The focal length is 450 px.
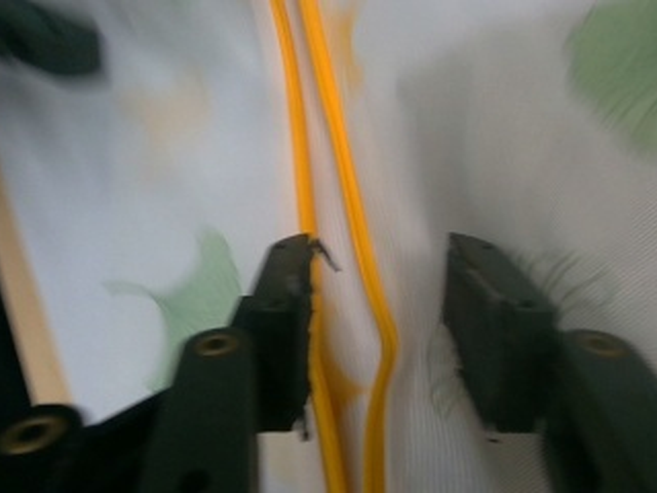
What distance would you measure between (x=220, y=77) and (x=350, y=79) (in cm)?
5.8

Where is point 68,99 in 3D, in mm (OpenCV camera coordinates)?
(-120, -68, 209)

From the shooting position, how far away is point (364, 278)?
0.127 metres

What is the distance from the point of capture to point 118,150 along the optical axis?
0.625 feet

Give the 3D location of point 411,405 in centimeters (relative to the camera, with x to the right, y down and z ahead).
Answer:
(2.0, 3.9, 10.9)

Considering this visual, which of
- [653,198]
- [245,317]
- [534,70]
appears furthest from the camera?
[534,70]

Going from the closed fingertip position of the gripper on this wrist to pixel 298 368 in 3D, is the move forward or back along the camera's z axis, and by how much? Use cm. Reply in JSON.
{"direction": "back", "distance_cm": 3.0}

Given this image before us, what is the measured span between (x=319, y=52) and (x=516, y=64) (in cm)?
7.1

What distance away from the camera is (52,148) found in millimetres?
203

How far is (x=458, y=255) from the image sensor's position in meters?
0.098

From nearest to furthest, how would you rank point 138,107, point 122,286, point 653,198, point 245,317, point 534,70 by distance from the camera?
point 245,317, point 653,198, point 534,70, point 122,286, point 138,107

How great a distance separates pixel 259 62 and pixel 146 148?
0.058 meters

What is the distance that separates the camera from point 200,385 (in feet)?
0.210

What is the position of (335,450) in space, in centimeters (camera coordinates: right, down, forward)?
(0.2, 5.8, 12.6)

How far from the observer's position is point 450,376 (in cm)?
10.7

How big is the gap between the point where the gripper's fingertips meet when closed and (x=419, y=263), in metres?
0.018

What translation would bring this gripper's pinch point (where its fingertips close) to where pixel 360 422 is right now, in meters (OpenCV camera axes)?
(-0.004, 0.041, 0.008)

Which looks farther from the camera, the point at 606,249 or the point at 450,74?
the point at 450,74

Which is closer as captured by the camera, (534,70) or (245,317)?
(245,317)

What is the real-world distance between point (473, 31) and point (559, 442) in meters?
0.127

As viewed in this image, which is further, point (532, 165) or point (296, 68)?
point (296, 68)

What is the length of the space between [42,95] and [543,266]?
229 millimetres

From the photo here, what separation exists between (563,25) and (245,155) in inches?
4.48

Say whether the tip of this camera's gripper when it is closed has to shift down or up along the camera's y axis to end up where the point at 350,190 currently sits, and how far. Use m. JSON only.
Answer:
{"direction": "up", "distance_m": 0.024}

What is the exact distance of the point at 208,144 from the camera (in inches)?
6.98

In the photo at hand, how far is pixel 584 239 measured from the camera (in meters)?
0.106

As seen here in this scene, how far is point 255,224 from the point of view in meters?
0.160
